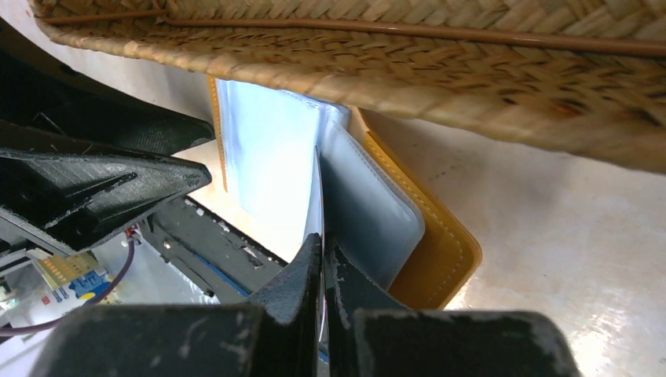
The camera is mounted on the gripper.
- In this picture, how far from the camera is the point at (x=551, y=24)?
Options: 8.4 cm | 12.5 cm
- 8.4 cm
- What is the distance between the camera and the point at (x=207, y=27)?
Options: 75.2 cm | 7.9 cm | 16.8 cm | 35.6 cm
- 16.8 cm
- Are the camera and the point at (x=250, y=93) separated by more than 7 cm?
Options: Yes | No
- Yes
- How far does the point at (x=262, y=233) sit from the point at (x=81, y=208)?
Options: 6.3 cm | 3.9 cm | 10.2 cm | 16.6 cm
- 10.2 cm
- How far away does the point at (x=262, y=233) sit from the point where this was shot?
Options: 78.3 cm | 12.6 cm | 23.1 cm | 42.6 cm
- 23.1 cm
